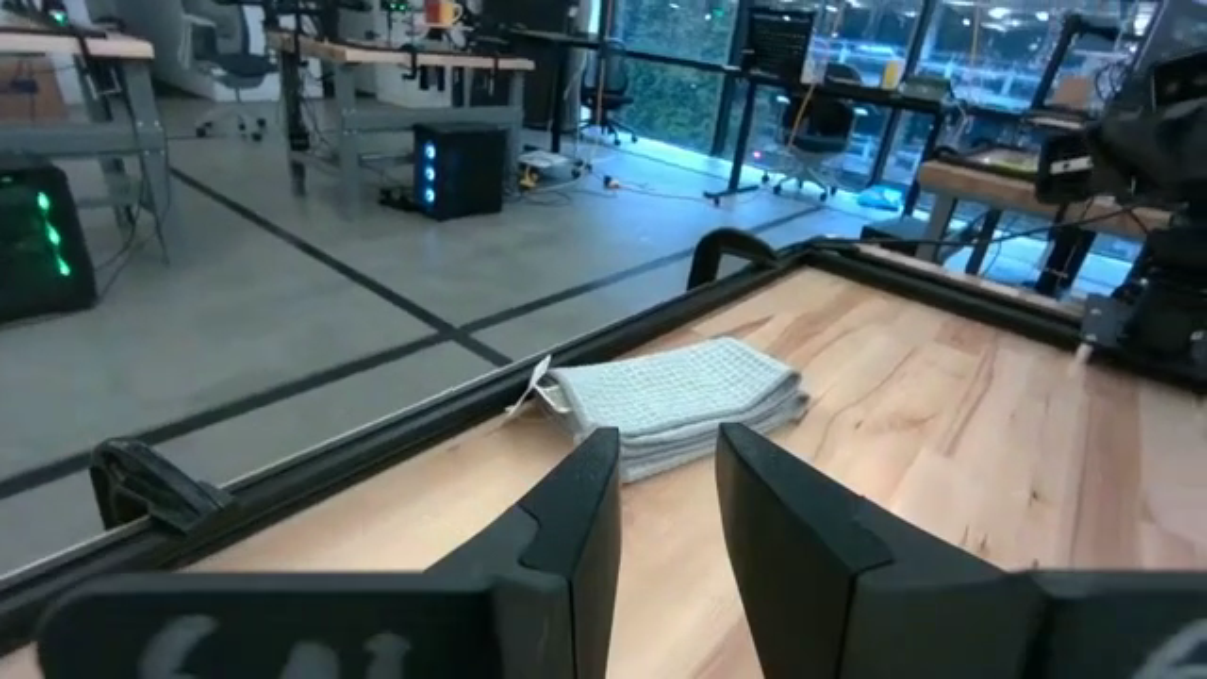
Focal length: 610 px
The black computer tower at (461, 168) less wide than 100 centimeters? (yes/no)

yes

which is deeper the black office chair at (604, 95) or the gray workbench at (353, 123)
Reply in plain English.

The black office chair is farther.

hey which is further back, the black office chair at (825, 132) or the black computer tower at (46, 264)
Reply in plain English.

The black office chair is deeper.

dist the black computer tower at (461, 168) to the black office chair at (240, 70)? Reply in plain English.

~218.4 centimeters

